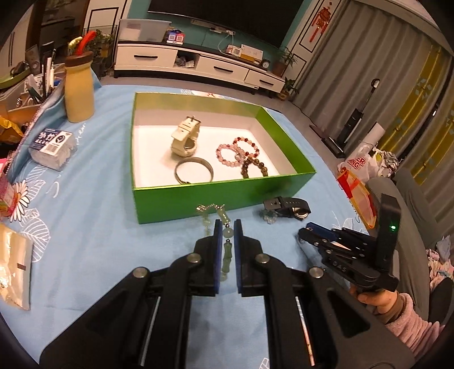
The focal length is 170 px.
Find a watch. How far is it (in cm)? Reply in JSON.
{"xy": [185, 136], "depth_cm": 23.5}
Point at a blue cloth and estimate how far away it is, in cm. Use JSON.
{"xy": [79, 219], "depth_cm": 15.2}
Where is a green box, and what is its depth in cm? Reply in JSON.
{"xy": [174, 201], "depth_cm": 17.4}
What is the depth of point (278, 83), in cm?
196.8
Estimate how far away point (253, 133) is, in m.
0.406
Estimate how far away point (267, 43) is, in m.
1.677
